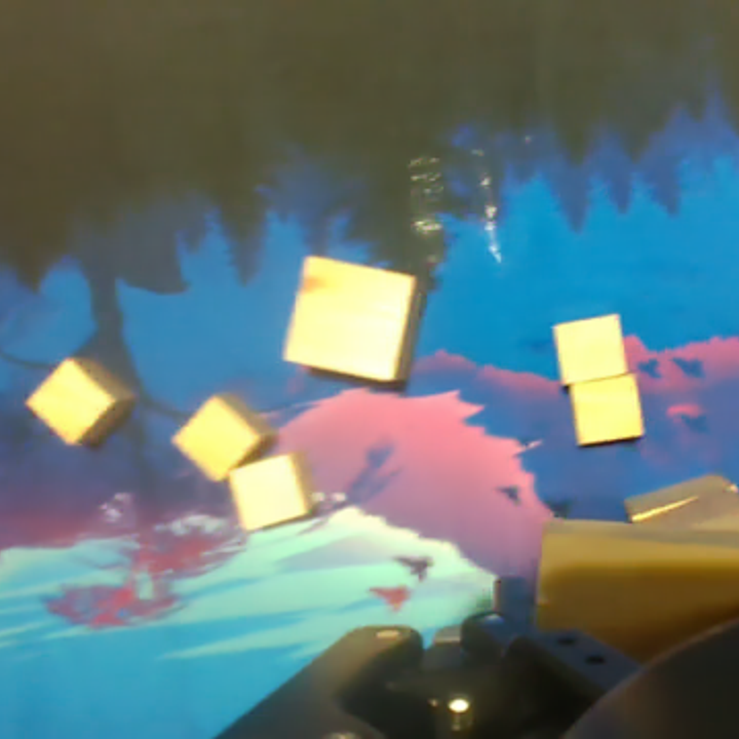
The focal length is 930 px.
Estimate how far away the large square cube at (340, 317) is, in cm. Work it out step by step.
Actual span ≈ 5.5 cm
Opposite edges: (294, 308), (413, 332)
Span in the image = √((413 − 294)² + (332 − 308)²) = 121 px
Distance from the camera = focal length × actual span / span in the image = 930 × 5.5 / 121 = 42.3 cm
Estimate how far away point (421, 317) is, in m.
0.470
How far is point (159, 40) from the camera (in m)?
0.471
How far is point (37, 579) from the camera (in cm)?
47.8
